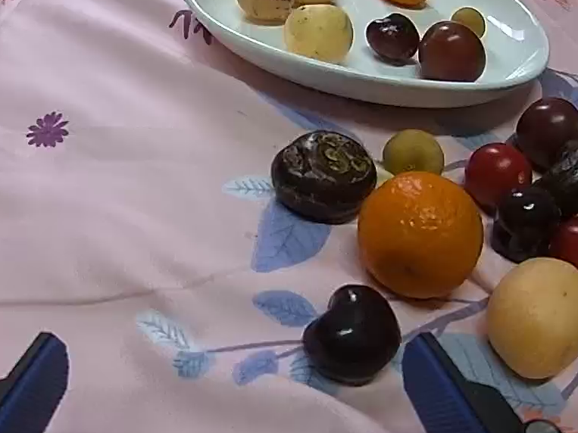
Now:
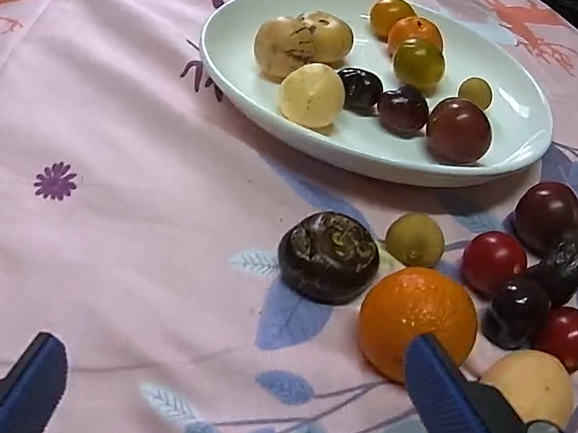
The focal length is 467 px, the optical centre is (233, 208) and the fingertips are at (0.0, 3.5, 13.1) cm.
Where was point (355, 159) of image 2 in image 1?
[347, 80]
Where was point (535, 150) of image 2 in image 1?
[532, 69]
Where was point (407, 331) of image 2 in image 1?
[407, 235]
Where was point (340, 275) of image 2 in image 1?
[335, 188]
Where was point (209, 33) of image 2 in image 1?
out of view
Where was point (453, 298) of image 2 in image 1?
[454, 198]
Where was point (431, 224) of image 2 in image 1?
[428, 138]
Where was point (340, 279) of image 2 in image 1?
[336, 193]
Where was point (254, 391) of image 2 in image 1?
[251, 314]
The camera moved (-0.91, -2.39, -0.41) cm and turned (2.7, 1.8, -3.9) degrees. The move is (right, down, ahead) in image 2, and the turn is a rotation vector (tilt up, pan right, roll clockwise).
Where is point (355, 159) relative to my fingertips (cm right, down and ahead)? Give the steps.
Match in image 1: (347, 80)
Lens distortion: too large to triangulate
Estimated depth ≈ 22.2 cm
Right of the camera ≈ 6.0 cm
Down from the camera ≈ -2.4 cm
From the fingertips = (right, down, depth) − fingertips = (6.0, -2.4, 22.2) − (0.0, 3.5, 13.1) = (6.0, -5.9, 9.1) cm
Is that point where the fingertips would close? no
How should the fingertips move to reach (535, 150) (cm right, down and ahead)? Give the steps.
Match in image 1: (532, 69)
Lens distortion: too large to triangulate
Estimated depth ≈ 23.6 cm
Right of the camera ≈ 18.2 cm
Down from the camera ≈ -3.5 cm
From the fingertips = (right, down, depth) − fingertips = (18.2, -3.5, 23.6) − (0.0, 3.5, 13.1) = (18.2, -7.0, 10.5) cm
Is that point where the fingertips would close? no
